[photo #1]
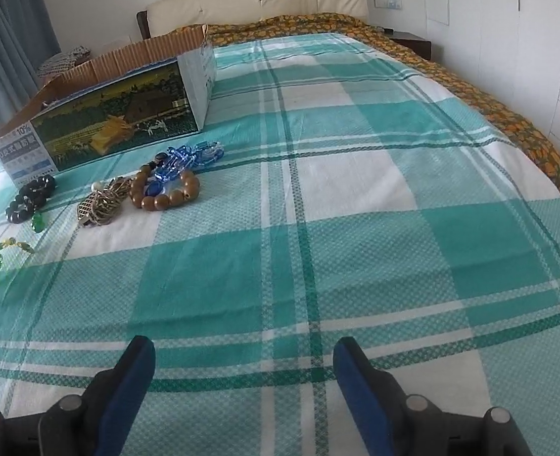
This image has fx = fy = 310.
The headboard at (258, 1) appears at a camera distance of 71.8 inches.
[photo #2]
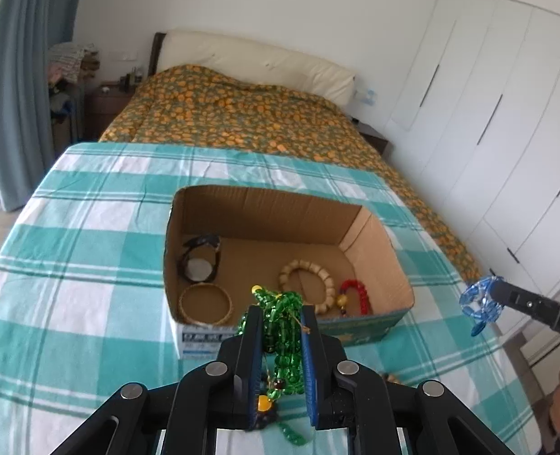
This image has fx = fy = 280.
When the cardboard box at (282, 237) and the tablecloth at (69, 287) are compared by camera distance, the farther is the cardboard box.
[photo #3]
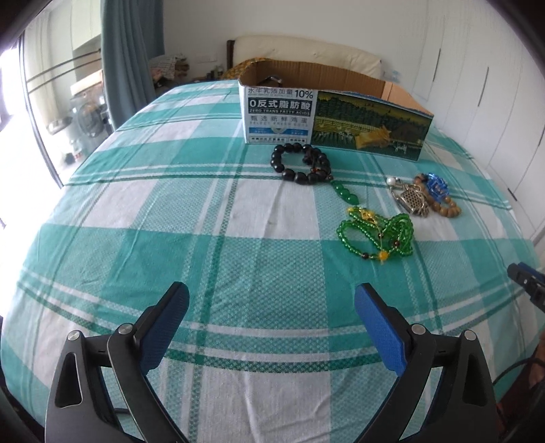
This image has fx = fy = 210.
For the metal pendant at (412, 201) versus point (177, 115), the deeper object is point (177, 115).
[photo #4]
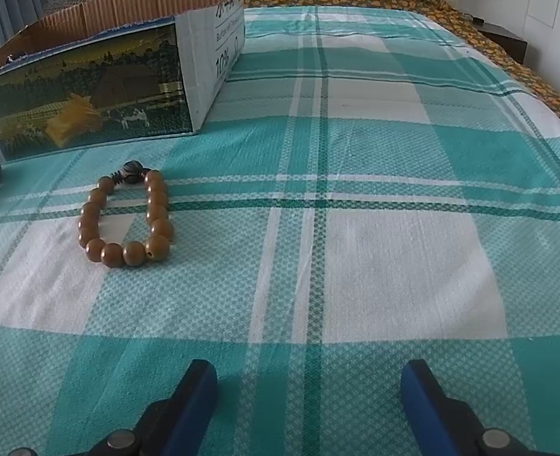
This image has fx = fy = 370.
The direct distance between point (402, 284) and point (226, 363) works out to 3.0 inches.
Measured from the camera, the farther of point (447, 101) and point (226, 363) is point (447, 101).
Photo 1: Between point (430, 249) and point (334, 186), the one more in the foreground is point (430, 249).
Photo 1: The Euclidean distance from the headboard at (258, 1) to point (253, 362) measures 94.9 inches.
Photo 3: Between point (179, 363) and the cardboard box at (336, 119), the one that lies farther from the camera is the cardboard box at (336, 119).
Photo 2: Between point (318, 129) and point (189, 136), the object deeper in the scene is point (318, 129).
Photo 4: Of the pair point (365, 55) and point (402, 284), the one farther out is point (365, 55).
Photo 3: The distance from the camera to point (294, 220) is 7.0 inches.
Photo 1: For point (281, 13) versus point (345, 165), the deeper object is point (281, 13).
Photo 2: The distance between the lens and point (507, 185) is 58.3 inches.
